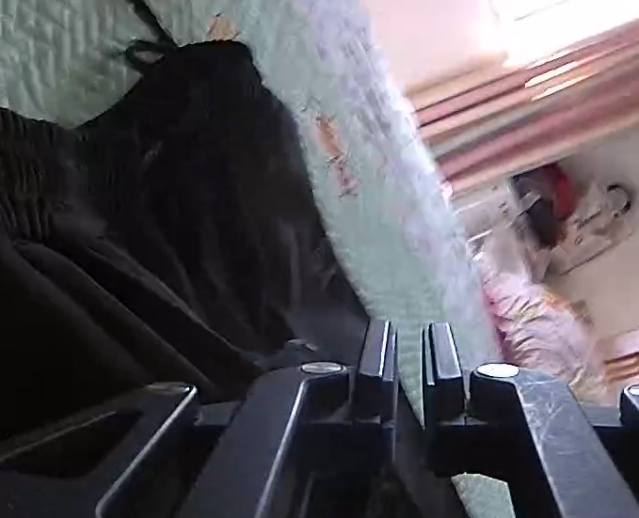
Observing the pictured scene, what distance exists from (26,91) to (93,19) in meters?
0.101

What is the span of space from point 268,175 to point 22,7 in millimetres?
195

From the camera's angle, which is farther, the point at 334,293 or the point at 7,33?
the point at 334,293

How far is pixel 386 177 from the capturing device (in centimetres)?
116.1

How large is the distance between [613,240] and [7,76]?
3047 mm

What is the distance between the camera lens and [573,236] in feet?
9.598

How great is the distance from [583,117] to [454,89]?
1.859 ft

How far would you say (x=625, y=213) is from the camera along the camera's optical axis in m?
3.022

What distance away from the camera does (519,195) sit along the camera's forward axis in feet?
9.263

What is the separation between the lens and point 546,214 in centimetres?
282.2

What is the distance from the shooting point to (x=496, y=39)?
8.793 feet

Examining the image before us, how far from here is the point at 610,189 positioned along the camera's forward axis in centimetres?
300.8

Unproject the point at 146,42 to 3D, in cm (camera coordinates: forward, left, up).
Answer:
(43.3, 11.5, 13.7)

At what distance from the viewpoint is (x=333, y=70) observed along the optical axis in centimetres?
104.9

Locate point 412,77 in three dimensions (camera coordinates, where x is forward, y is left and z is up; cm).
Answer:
(276.5, -37.1, 73.1)

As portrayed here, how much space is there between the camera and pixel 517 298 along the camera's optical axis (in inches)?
82.67

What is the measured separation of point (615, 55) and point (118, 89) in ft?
8.772

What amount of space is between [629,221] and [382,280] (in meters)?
2.488

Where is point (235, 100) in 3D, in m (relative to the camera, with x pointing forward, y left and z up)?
(0.412, 0.051, 0.093)
